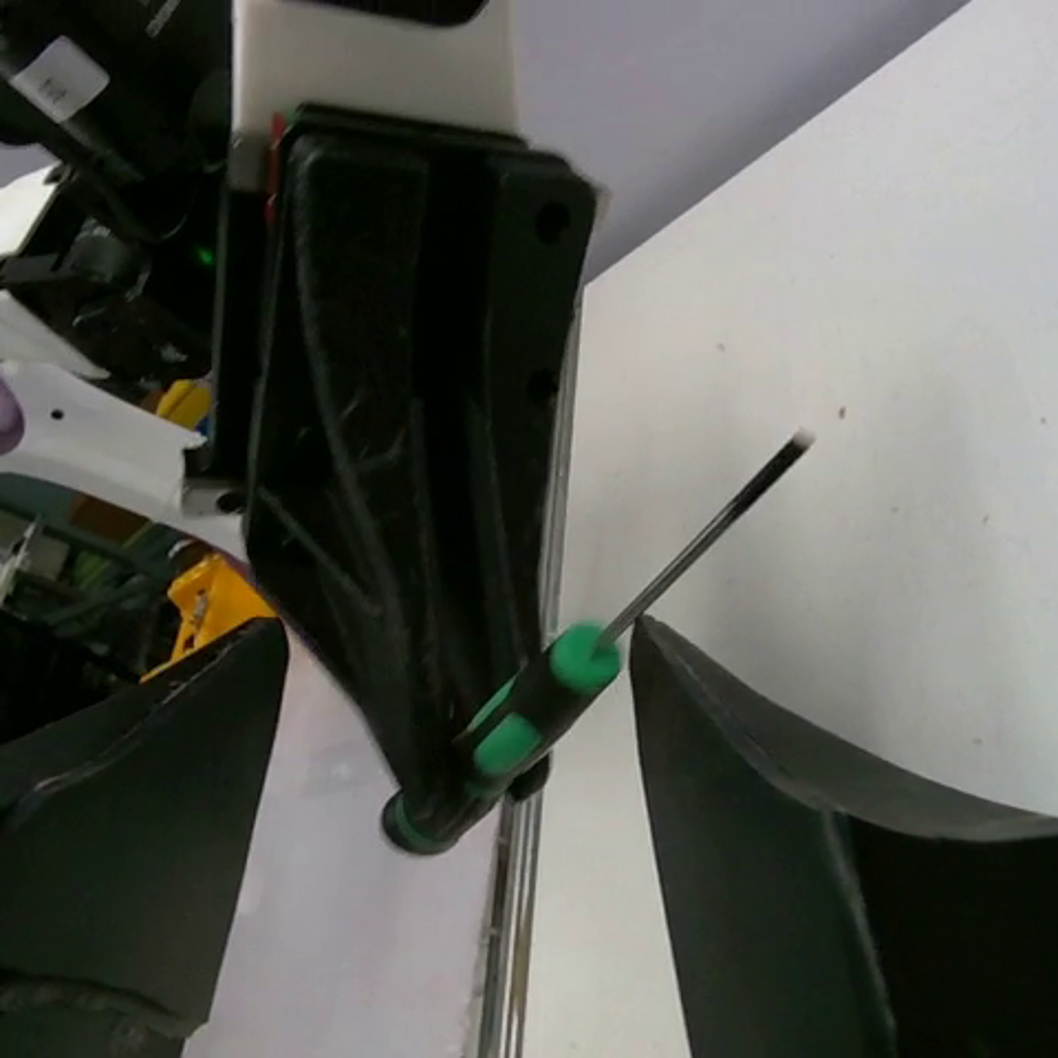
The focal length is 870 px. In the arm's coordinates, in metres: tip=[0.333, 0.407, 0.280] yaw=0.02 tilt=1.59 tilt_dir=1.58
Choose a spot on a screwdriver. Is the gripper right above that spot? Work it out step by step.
Screwdriver: at (541, 704)
Going straight down, the gripper lands at: (1051, 942)
Error right in the image ≈ 0.016 m, after correcting for the viewing angle (in raw pixels, the point is left of the landing spot)
Error up in the image ≈ -0.018 m, after correcting for the viewing angle (in raw pixels, the point is above the landing spot)
Image right, in the arm's axes = (cos(yaw), sin(yaw)) = (cos(0.02), sin(0.02)) = (1.000, 0.020)
Image up, in the arm's axes = (-sin(yaw), cos(yaw)) = (-0.020, 1.000)
Move = error right × image right + error up × image up = 0.016 × (1.000, 0.020) + (-0.018) × (-0.020, 1.000) = (0.016, -0.018) m
Target = tip + move = (0.333, 0.407) + (0.016, -0.018) = (0.349, 0.389) m
Length of the move = √(0.016² + (-0.018)²) = 0.024 m
Lined up (within 0.02 m)? 0.024 ≥ 0.02, so no
